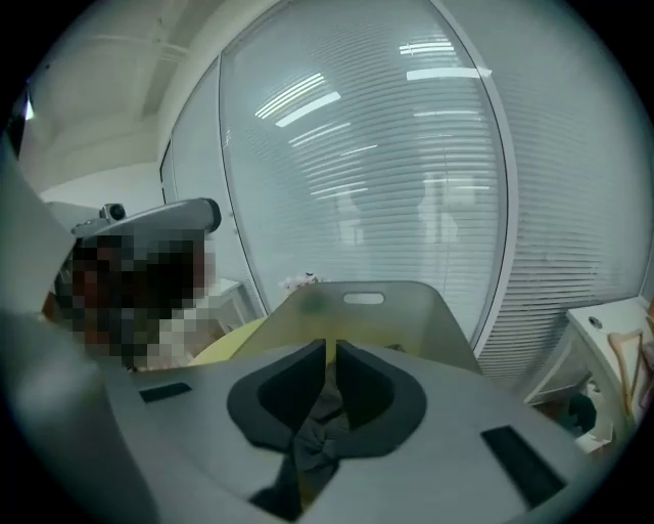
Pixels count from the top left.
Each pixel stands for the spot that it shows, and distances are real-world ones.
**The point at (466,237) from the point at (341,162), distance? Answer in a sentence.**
The direct distance between the point at (466,237) and the point at (341,162) works out to 430 mm.

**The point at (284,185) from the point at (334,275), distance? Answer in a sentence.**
The direct distance between the point at (284,185) and the point at (334,275) works out to 404 mm.

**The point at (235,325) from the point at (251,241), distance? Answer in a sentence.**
The direct distance between the point at (235,325) and the point at (251,241) works out to 675 mm.

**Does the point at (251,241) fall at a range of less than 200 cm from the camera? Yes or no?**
yes

